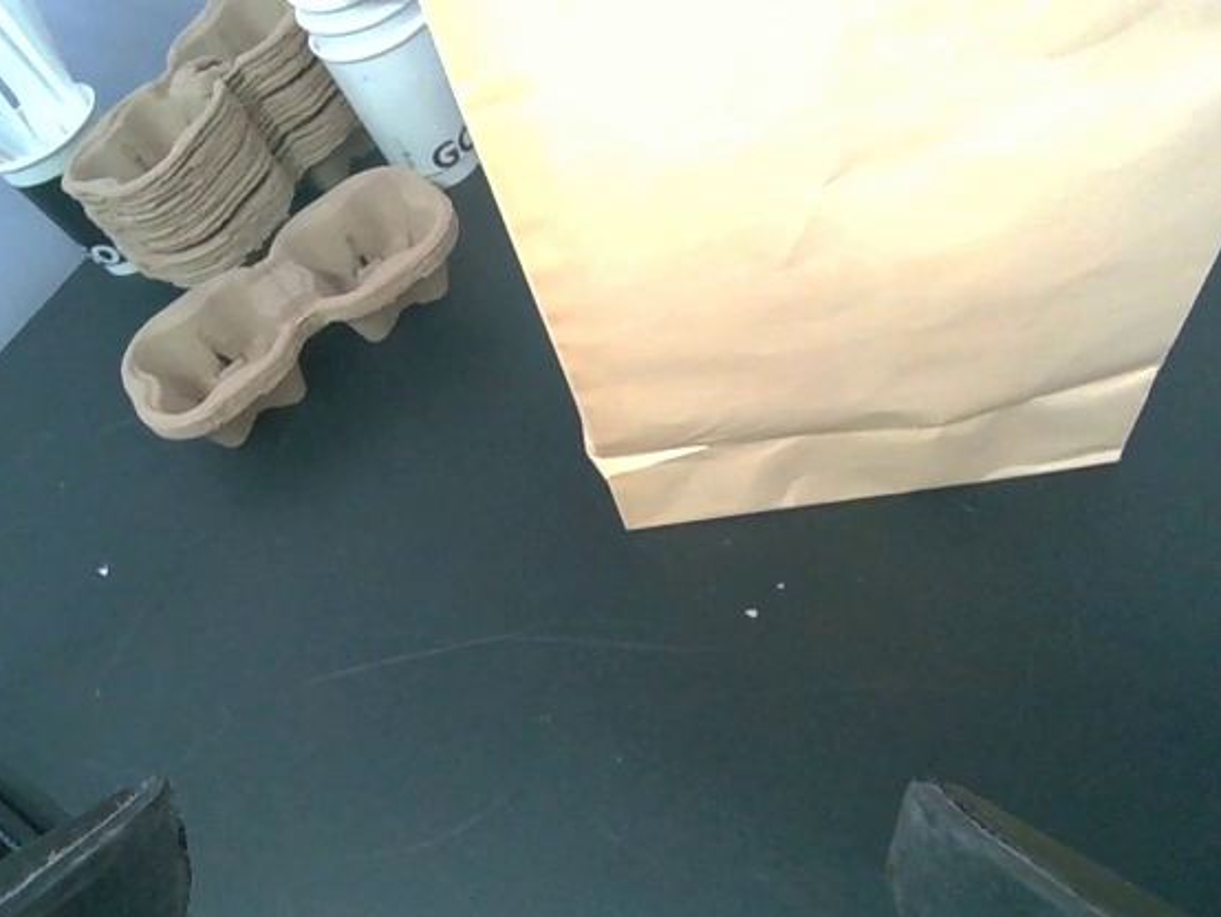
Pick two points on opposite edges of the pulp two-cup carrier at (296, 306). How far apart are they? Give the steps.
True size ≈ 21.2 cm
Edge pixels: (143, 420), (446, 197)
Apparent size = sqrt((446 - 143)^2 + (420 - 197)^2) = 376 px
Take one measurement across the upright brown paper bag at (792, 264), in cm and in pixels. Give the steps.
True size ≈ 21.5 cm
Edge pixels: (521, 264), (1211, 264)
Apparent size = 1211 - 521 = 690 px
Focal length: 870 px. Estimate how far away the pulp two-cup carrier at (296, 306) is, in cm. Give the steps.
Distance from the camera = focal length * true size / apparent size = 870 * 21.2 / 376 = 49.1 cm
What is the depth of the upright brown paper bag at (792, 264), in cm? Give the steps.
Distance from the camera = focal length * true size / apparent size = 870 * 21.5 / 690 = 27.1 cm
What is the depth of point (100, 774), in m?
0.429
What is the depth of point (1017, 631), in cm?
33.2
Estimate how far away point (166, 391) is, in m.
0.496
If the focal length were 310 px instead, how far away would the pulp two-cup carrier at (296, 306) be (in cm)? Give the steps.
Distance from the camera = focal length * true size / apparent size = 310 * 21.2 / 376 = 17.5 cm
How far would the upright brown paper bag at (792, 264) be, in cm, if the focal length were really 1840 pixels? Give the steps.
Distance from the camera = focal length * true size / apparent size = 1840 * 21.5 / 690 = 57.3 cm
